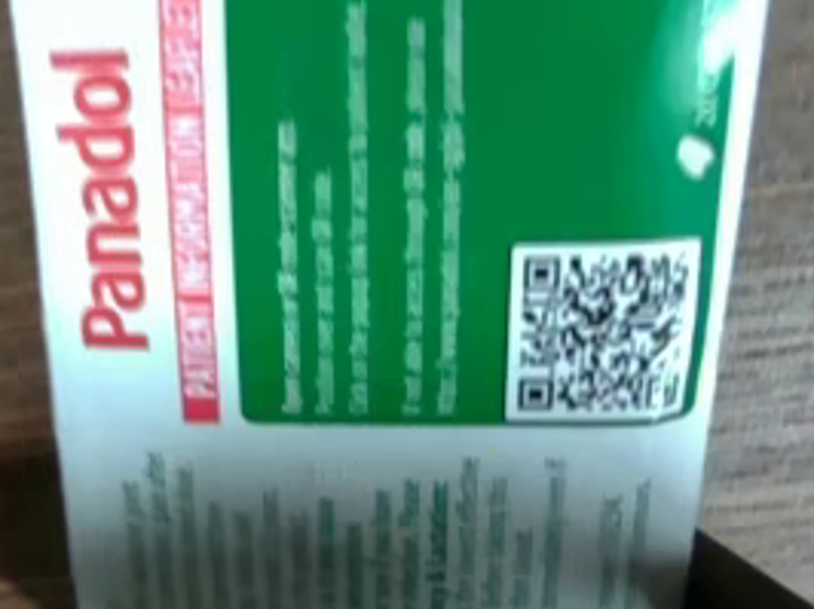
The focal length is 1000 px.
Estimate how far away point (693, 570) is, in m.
0.08
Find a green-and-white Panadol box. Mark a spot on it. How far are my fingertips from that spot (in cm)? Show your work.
Where the fingertips would meet: at (301, 557), depth ≈ 9.5 cm
Green-and-white Panadol box: at (390, 123), depth ≈ 6.5 cm
Ahead = object depth - fingertip depth = 6.5 - 9.5 = -3.0 cm
Right of the fingertips ≈ 0.6 cm
Down from the fingertips ≈ -3.9 cm
Straight-line distance = √(ahead² + right² + down²) = √((-3.0)² + 0.6² + (-3.9)²) = 5.0 cm
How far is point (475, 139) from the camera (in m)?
0.07
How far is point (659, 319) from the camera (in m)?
0.07
